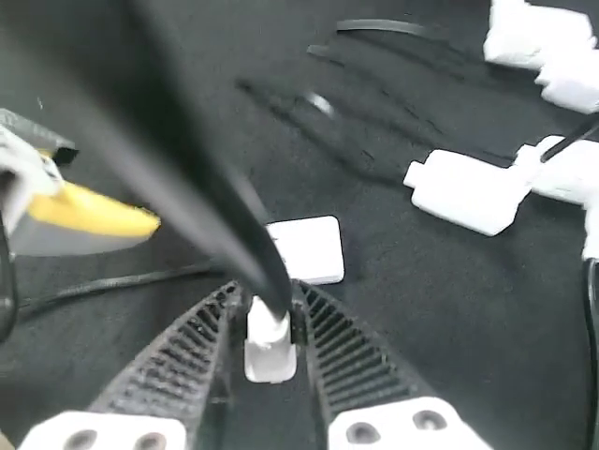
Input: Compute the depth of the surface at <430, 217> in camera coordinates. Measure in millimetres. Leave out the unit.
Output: 233
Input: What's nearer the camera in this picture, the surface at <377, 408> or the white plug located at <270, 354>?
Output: surface at <377, 408>
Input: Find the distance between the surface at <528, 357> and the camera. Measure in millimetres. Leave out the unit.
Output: 208
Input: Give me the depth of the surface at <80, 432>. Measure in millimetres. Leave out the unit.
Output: 72
